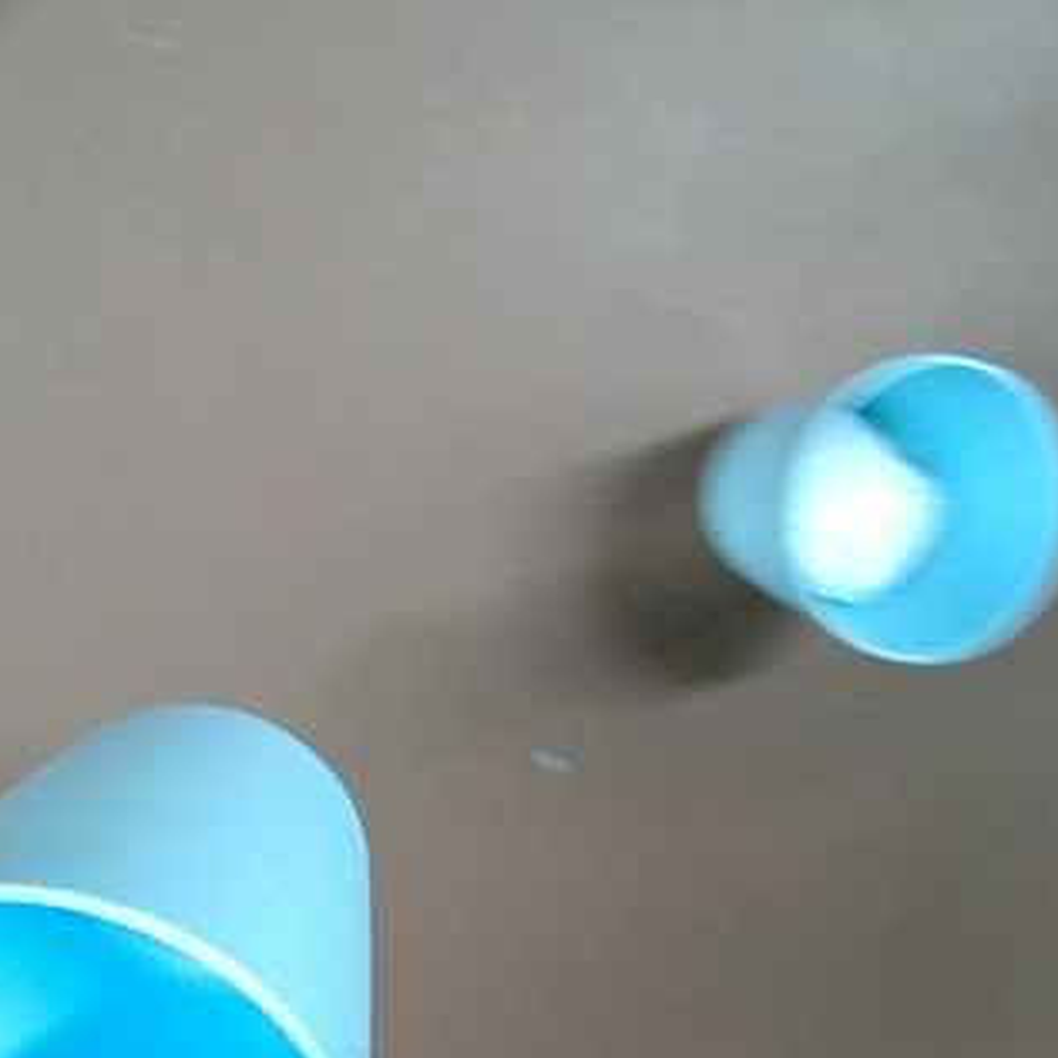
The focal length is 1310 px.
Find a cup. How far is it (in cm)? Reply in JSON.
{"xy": [898, 505], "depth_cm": 38.1}
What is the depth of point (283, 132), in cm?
35.4
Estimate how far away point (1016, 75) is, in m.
0.386
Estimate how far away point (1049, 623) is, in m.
0.426
